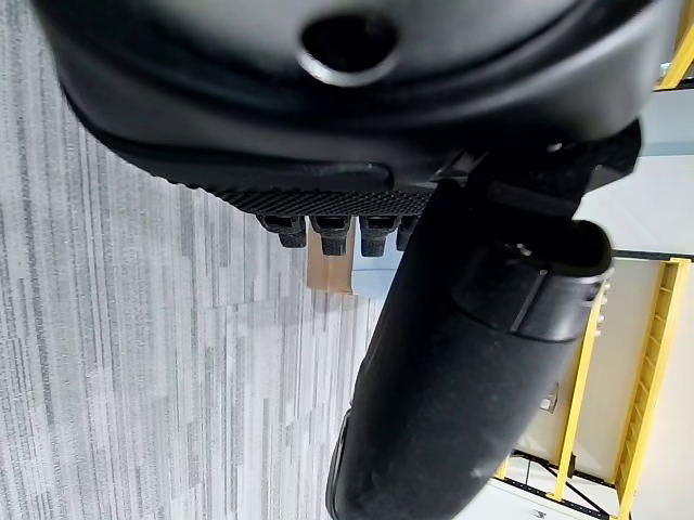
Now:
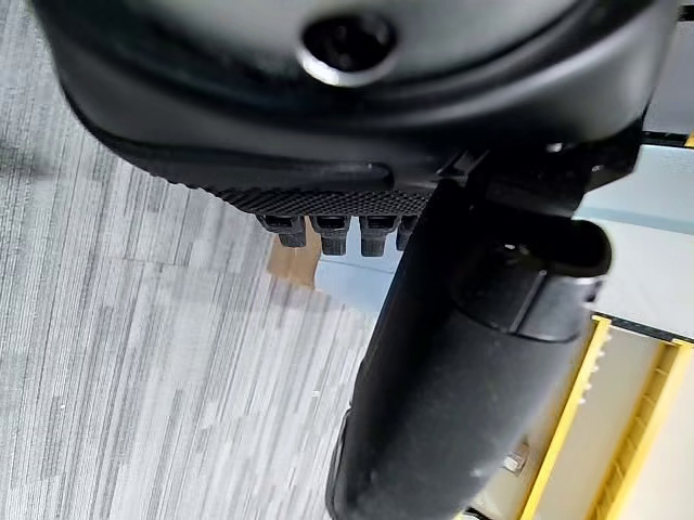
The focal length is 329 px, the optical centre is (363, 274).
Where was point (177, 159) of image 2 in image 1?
on the gripper
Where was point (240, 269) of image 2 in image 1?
[288, 292]
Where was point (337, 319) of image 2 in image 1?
[366, 311]
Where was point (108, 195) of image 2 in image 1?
[194, 264]
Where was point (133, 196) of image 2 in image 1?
[210, 259]
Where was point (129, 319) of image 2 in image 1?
[224, 352]
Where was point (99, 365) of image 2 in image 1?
[211, 393]
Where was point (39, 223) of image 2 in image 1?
[156, 299]
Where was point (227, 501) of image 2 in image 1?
[315, 481]
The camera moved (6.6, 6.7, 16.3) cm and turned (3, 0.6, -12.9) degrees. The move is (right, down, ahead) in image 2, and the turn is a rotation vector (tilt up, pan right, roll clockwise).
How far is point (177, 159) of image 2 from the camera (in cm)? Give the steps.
Match in image 1: it moves with the camera, so can't triangulate
Depth ≈ 6.2 cm
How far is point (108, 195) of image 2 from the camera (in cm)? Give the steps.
Match in image 1: (194, 264)
Lens distortion: small
With the camera's turn undone = (194, 264) rotated by (-3, -0.6, 12.9) degrees = (195, 243)
Disparity in x = 195 - 108 = 87 px
Pixels from centre = 195 - 363 = -168 px
Depth = (focal length * move right - pixels from centre * move ahead) / disparity = (329 * 6.6 - (-168) * 16.3) / 87 = (2171.4 - (-2738.4)) / 87 = 4909.8 / 87 = 56.4 cm
